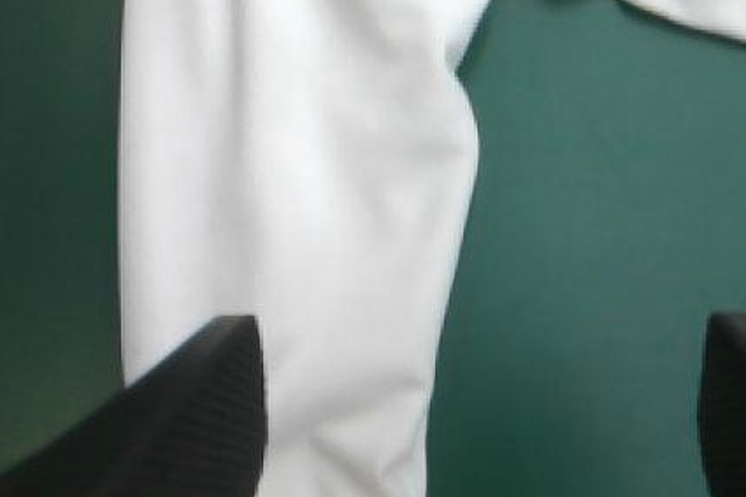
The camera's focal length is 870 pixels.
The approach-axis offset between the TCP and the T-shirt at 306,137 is 16.3 cm.
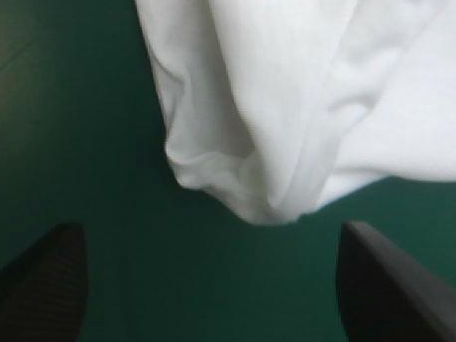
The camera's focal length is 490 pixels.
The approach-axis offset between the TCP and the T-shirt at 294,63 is 2.3 cm.
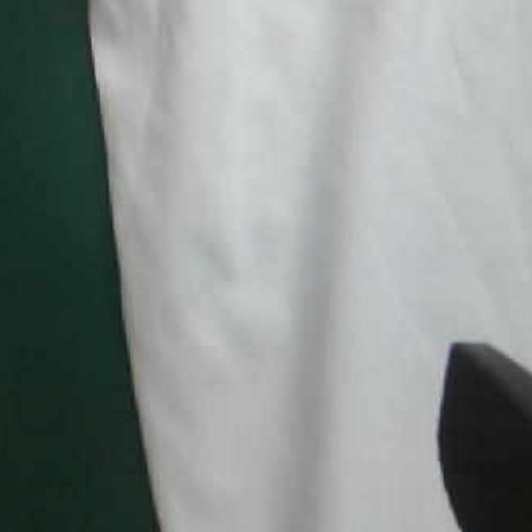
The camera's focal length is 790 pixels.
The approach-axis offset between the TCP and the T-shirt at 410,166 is 12.6 cm.
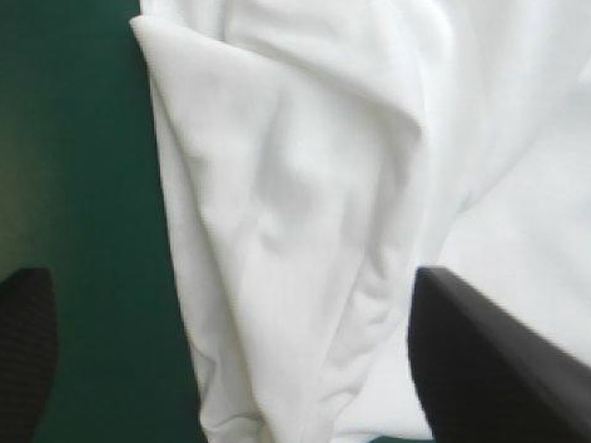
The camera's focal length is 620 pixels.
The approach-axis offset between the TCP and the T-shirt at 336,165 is 13.2 cm.
